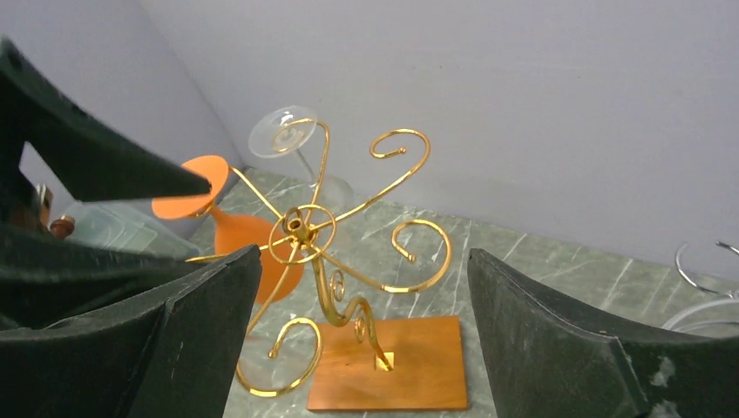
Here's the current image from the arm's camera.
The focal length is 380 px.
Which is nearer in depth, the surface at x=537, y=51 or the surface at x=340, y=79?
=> That would be the surface at x=537, y=51.
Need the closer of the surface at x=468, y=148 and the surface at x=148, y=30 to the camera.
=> The closer one is the surface at x=468, y=148.
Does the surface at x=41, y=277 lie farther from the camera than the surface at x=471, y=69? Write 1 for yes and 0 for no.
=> 0
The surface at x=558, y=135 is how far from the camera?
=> 46.4 centimetres from the camera.
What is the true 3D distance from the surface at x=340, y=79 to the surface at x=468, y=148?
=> That's roughly 21.7 centimetres.
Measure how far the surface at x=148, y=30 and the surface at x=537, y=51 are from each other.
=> It comes to 64.7 centimetres.
